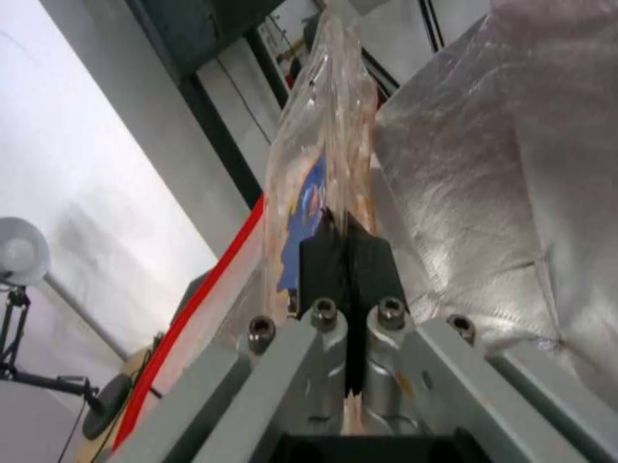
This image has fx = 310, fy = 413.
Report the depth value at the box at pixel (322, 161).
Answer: 14.9 cm
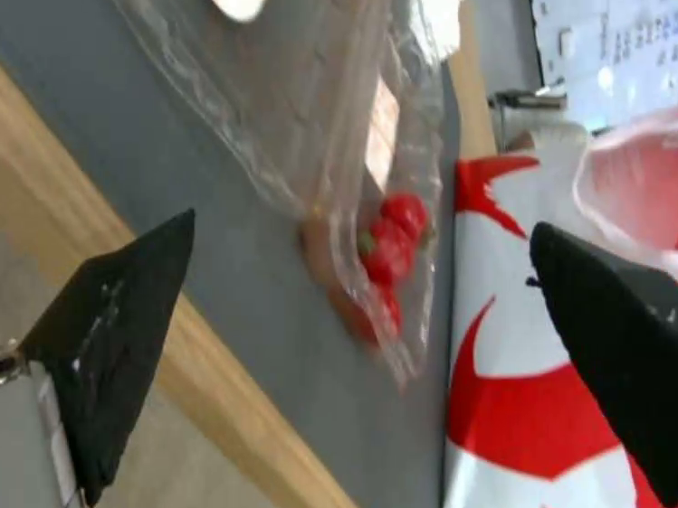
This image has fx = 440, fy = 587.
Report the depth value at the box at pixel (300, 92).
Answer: 19.8 cm
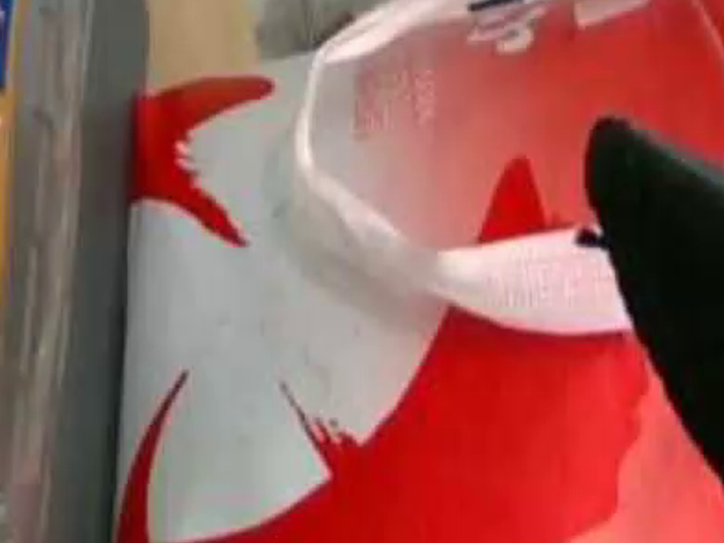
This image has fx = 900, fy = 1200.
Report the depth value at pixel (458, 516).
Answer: 30.3 cm
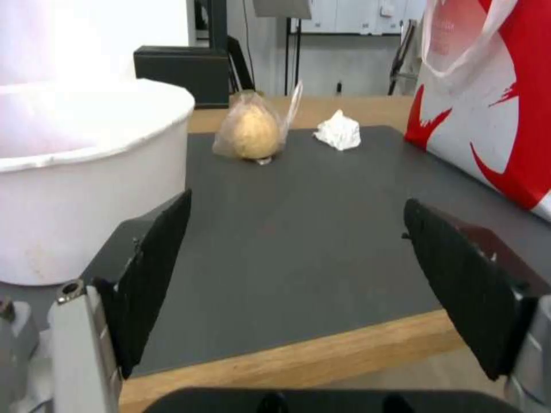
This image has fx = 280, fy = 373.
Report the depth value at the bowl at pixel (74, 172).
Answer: 18.6 cm
